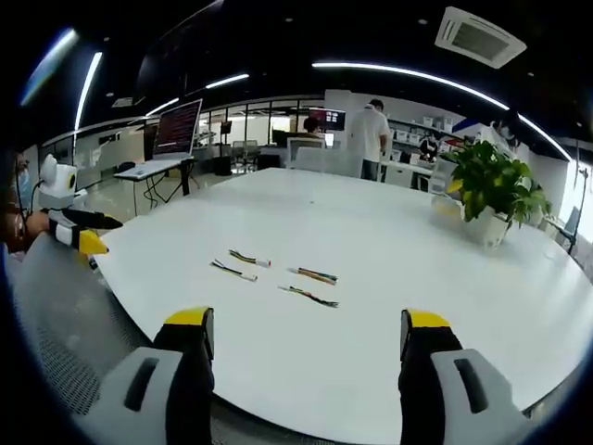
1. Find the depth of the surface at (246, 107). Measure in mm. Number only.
4971
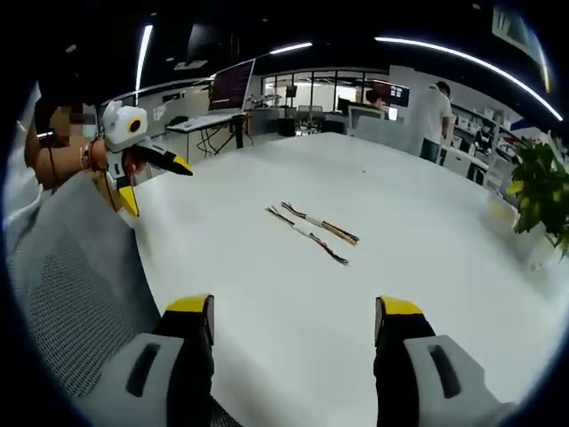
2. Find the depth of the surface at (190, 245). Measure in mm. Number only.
262
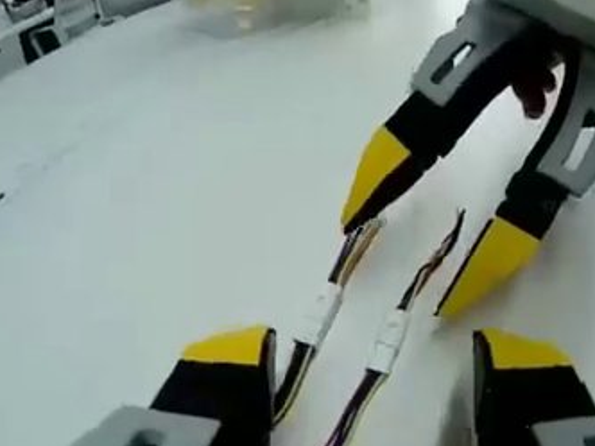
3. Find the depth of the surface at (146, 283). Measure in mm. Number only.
204
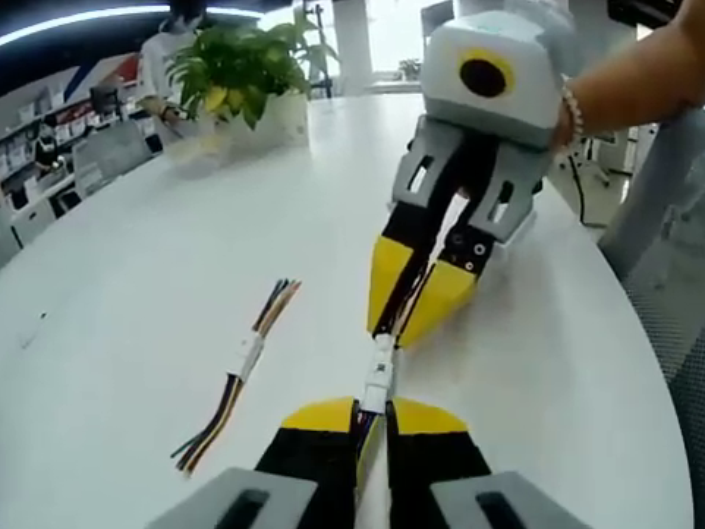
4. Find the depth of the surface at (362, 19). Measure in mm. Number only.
3728
